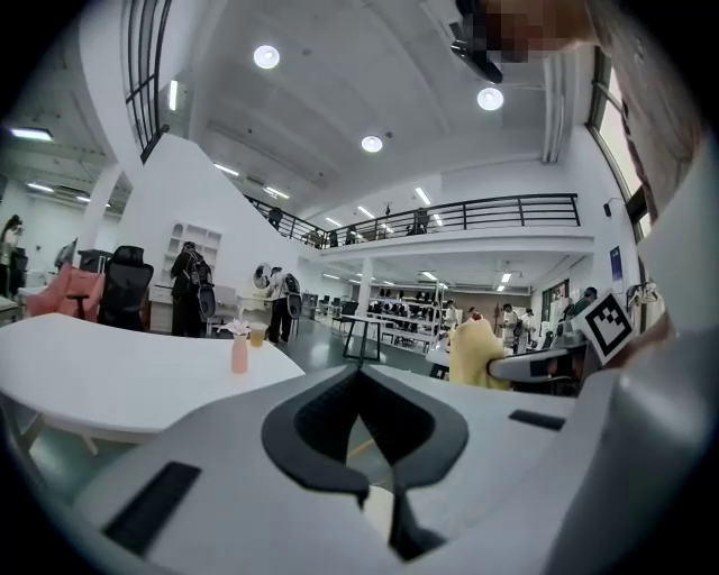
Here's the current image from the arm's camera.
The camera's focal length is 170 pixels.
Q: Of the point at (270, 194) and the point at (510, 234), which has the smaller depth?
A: the point at (510, 234)
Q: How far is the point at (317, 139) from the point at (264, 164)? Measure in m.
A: 2.1 metres
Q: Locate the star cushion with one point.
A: not found
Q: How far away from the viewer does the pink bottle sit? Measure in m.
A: 0.5 metres
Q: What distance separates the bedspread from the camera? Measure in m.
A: not in this picture
